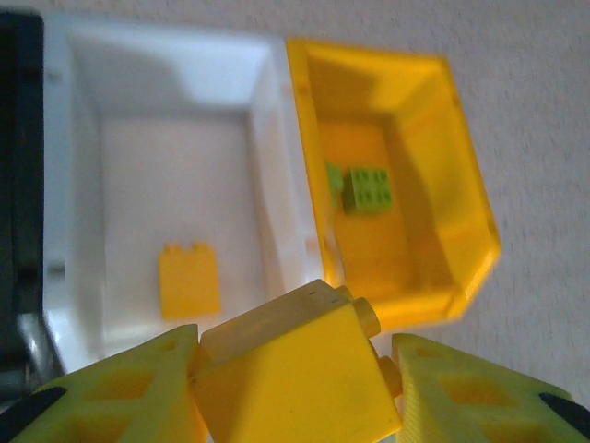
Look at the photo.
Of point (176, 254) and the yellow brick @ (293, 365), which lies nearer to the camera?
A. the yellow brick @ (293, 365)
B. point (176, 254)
A
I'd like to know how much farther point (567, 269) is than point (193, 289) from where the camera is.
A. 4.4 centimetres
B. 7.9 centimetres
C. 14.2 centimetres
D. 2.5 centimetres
C
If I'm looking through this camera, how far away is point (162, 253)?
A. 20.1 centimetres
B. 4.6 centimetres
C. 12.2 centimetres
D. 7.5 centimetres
A
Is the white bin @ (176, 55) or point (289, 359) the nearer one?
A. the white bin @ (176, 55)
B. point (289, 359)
B
